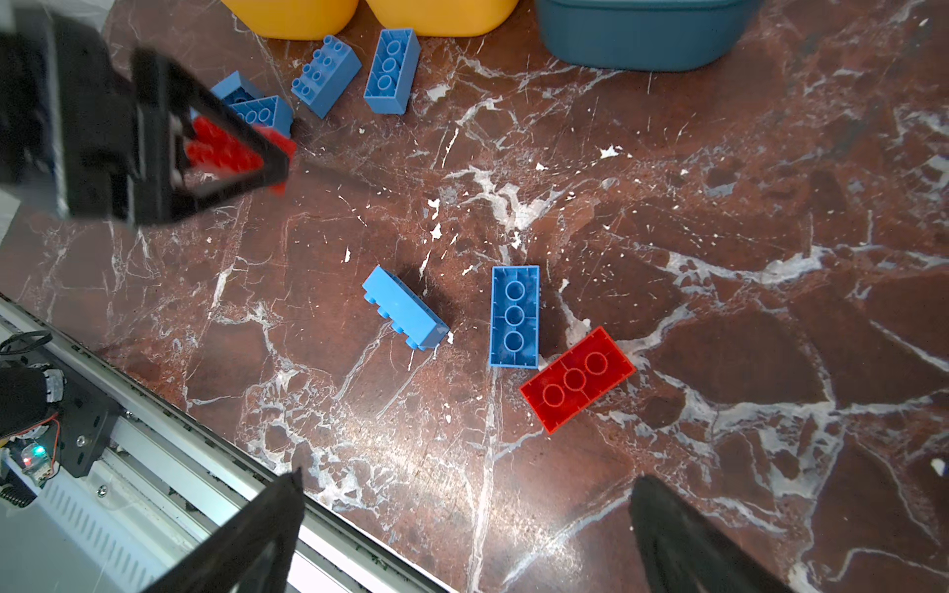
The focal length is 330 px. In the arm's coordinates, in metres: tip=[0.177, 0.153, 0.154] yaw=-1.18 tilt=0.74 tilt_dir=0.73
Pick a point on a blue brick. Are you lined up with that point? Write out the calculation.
Blue brick: at (397, 50)
Spot straight below the gripper: (520, 423)
Error right in the image ≈ -0.091 m
Error up in the image ≈ 0.289 m
Image right, in the arm's axes = (cos(yaw), sin(yaw)) = (cos(-1.18), sin(-1.18)) = (0.381, -0.925)
Image up, in the arm's axes = (-sin(yaw), cos(yaw)) = (0.925, 0.381)
Move = error right × image right + error up × image up = -0.091 × (0.381, -0.925) + 0.289 × (0.925, 0.381) = (0.233, 0.194) m
Goal = tip + move = (0.177, 0.153) + (0.233, 0.194) = (0.410, 0.347) m
Distance to move = √(0.233² + 0.194²) = 0.303 m
Lined up (within 0.02 m)? 0.303 ≥ 0.02, so no
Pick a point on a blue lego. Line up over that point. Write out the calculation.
Blue lego: at (515, 280)
Spot straight below the gripper: (520, 423)
Error right in the image ≈ 0.003 m
Error up in the image ≈ 0.089 m
Image right, in the arm's axes = (cos(yaw), sin(yaw)) = (cos(-1.18), sin(-1.18)) = (0.381, -0.925)
Image up, in the arm's axes = (-sin(yaw), cos(yaw)) = (0.925, 0.381)
Move = error right × image right + error up × image up = 0.003 × (0.381, -0.925) + 0.089 × (0.925, 0.381) = (0.083, 0.031) m
Goal = tip + move = (0.177, 0.153) + (0.083, 0.031) = (0.260, 0.184) m
Distance to move = √(0.083² + 0.031²) = 0.089 m
Lined up before moving (within 0.02 m)? 0.089 ≥ 0.02, so no
